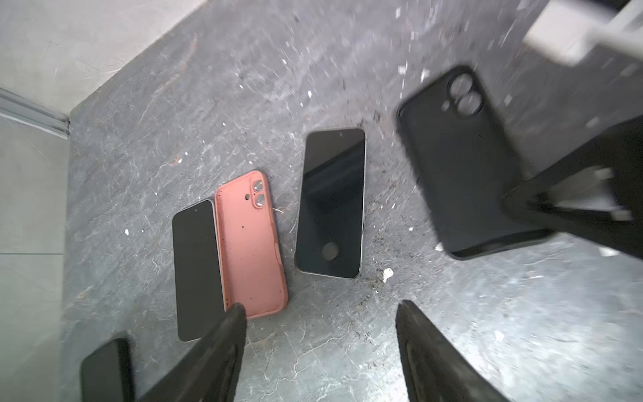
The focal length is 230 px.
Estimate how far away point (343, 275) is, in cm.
22.0
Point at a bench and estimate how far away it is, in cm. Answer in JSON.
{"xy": [347, 351], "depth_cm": 20.7}
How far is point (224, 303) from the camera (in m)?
0.25
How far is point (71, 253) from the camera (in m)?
0.37
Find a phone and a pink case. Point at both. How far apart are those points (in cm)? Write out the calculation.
Phone: at (330, 205), depth: about 24.2 cm
Pink case: at (251, 243), depth: about 26.3 cm
Gap across the image: about 10.2 cm
Depth gap = 26.3 - 24.2 = 2.1 cm
Total distance = sqrt(gap across the image^2 + depth gap^2) = sqrt(10.2^2 + 2.1^2) = 10.4 cm
